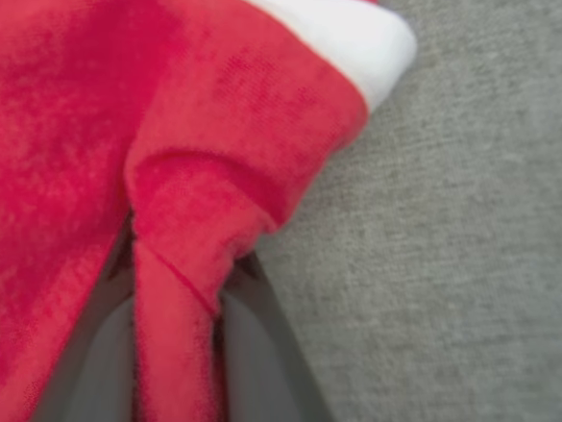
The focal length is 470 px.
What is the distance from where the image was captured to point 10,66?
0.244 ft

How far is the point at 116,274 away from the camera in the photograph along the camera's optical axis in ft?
0.250

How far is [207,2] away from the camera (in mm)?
75

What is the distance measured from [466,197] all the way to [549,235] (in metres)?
0.014

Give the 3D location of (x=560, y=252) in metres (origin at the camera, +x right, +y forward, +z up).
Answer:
(0.046, 0.093, -0.007)

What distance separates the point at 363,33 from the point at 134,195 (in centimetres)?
4.8

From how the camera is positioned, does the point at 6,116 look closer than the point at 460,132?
Yes

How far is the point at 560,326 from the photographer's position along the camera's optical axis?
0.091 m

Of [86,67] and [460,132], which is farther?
[460,132]

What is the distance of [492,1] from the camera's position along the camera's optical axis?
10.5 cm

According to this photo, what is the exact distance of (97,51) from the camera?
7.7 cm

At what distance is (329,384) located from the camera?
9.1 cm

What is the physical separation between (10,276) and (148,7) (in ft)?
0.177

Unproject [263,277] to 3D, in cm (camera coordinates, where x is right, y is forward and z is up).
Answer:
(-0.3, 8.0, -1.1)

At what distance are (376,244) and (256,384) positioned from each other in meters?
0.040

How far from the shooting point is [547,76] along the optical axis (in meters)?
0.101

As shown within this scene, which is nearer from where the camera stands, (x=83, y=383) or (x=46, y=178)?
(x=83, y=383)

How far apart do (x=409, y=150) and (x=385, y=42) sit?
0.023 meters

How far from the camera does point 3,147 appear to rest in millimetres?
78

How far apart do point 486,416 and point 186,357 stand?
51 millimetres

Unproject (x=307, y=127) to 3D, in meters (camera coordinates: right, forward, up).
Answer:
(0.004, 0.080, 0.014)
